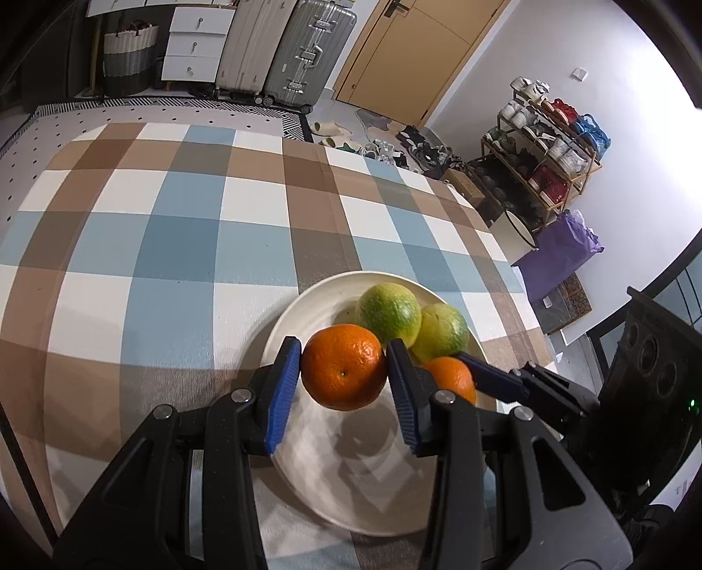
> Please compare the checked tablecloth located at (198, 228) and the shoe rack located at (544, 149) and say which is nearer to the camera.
the checked tablecloth
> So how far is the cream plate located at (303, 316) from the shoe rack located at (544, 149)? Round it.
roughly 157 centimetres
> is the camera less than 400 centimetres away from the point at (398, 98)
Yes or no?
yes
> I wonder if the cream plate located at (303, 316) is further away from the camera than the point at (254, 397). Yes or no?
yes
